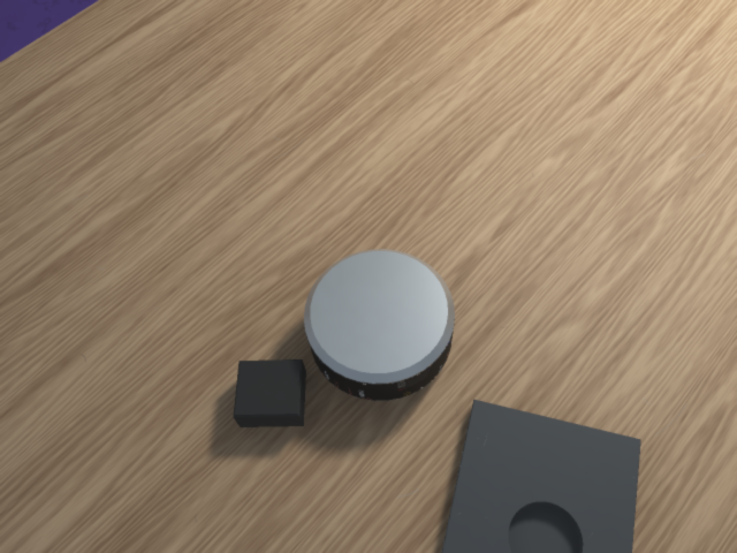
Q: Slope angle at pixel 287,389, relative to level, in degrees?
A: 0
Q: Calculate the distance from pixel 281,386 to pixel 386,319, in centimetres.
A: 7
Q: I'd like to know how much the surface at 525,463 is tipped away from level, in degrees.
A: 0
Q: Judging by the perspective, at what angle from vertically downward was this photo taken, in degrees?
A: 31
